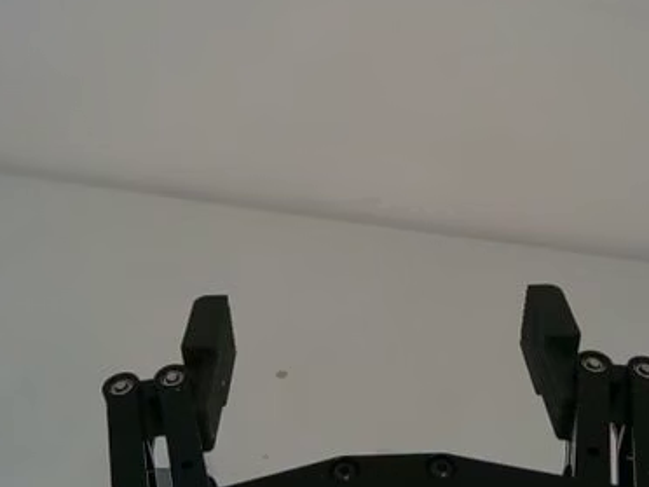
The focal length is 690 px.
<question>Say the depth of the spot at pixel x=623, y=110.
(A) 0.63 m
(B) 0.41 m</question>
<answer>(B)</answer>
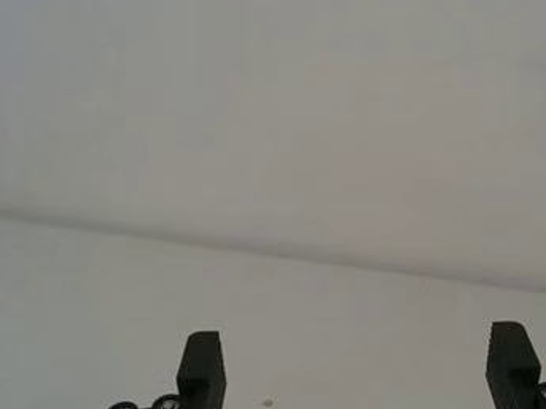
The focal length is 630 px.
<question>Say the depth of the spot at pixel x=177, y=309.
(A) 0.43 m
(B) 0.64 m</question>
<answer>(A)</answer>
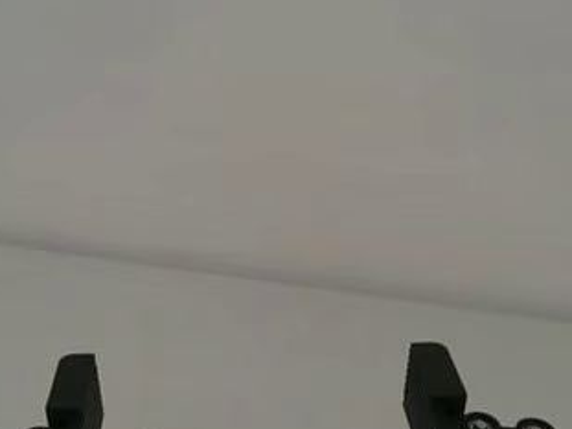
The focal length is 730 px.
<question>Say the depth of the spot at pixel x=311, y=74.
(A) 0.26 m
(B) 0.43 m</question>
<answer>(B)</answer>
